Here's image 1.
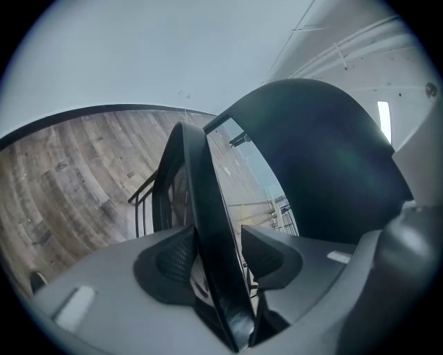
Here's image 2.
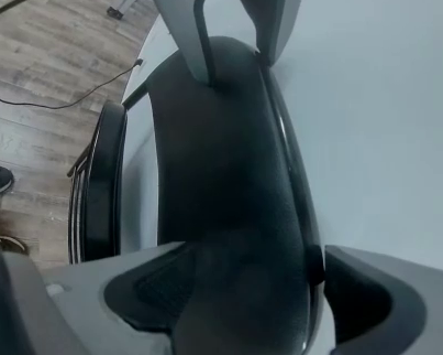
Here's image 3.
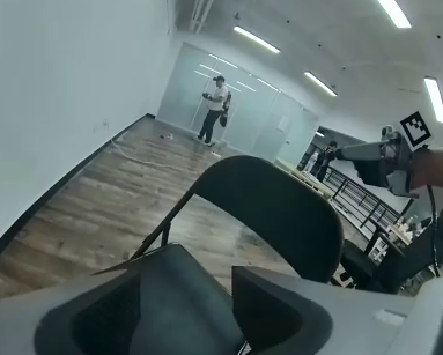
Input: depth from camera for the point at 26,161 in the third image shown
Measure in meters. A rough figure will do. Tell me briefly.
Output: Maybe 0.5 meters.
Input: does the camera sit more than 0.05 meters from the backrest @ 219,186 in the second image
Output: yes
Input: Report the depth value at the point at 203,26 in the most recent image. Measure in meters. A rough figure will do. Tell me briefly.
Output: Roughly 3.7 meters from the viewpoint.
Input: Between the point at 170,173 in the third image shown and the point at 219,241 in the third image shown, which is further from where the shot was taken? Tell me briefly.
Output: Probably the point at 170,173 in the third image shown.
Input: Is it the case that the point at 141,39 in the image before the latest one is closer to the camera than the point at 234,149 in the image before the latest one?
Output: no
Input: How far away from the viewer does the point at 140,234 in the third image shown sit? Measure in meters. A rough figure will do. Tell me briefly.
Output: Approximately 1.0 meters.
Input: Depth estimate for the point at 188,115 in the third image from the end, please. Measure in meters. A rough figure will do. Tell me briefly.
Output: About 1.8 meters.
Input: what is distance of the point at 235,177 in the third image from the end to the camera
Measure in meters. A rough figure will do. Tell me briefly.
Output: Approximately 2.6 meters.
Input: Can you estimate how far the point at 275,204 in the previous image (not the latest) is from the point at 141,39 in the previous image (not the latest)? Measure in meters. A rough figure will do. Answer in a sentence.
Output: My estimate is 1.9 meters.
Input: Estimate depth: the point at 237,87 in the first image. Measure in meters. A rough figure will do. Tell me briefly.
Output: 2.1 meters, roughly.
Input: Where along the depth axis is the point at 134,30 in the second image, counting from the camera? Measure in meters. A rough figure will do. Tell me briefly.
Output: Roughly 1.2 meters.
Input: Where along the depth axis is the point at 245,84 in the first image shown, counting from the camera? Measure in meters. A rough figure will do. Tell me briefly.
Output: 2.1 meters or so.
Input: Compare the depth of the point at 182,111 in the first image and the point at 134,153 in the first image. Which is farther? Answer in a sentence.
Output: It's the point at 182,111 in the first image.
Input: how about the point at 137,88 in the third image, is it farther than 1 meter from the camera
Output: yes
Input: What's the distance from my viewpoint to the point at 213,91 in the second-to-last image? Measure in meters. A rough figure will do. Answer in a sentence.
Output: I'd estimate 0.1 meters.
